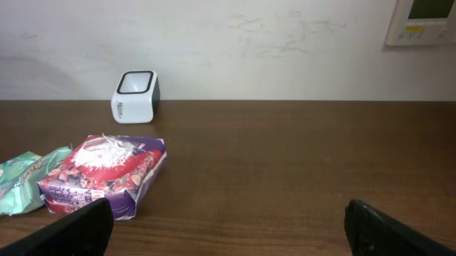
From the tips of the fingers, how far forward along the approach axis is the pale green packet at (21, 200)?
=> roughly 14.6 cm
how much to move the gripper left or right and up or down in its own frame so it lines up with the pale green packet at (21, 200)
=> left by 25.3 cm, down by 12.8 cm
